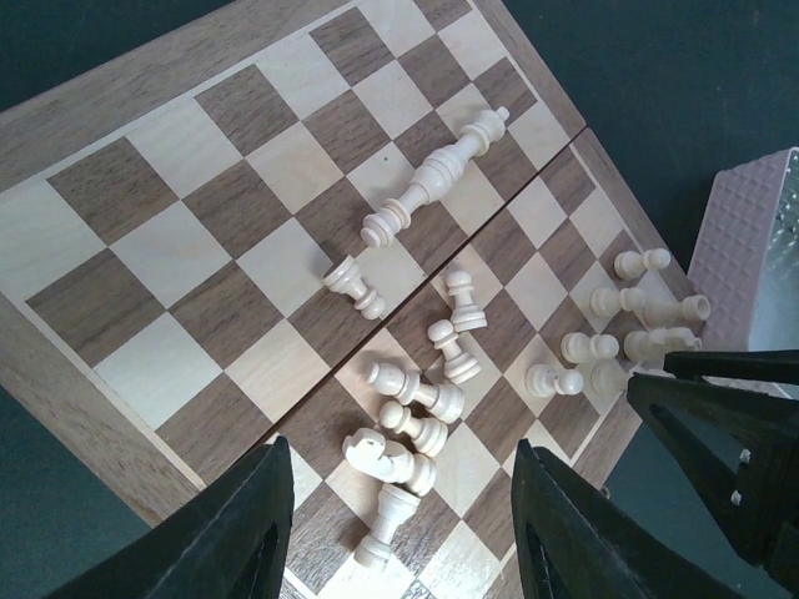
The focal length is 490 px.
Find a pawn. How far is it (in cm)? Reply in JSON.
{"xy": [462, 365], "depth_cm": 21.1}
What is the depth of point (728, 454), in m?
0.343
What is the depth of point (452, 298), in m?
0.228
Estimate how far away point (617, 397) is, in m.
0.265
